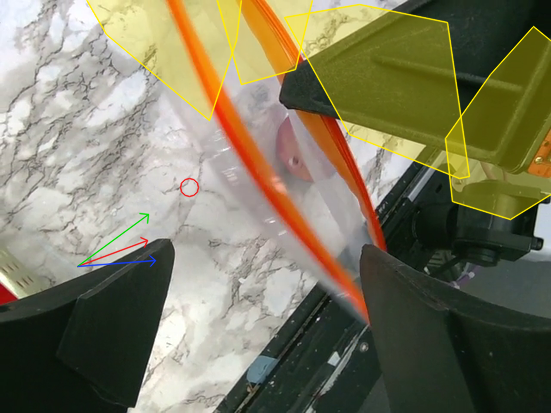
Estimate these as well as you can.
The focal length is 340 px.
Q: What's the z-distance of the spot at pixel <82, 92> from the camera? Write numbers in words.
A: thirty-two centimetres
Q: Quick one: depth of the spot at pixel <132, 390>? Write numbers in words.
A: eleven centimetres
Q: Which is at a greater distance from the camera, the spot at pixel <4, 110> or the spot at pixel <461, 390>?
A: the spot at pixel <4, 110>
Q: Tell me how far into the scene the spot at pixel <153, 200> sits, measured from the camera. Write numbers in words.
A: thirty-four centimetres
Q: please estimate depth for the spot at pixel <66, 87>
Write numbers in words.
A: thirty-one centimetres
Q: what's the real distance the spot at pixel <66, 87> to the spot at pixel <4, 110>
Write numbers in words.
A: five centimetres
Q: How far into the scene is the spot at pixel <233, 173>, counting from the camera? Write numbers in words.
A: thirty-seven centimetres
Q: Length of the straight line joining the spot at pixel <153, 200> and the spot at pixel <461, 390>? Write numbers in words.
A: thirty-two centimetres
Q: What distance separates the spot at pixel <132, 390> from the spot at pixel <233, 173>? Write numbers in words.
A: twenty-eight centimetres
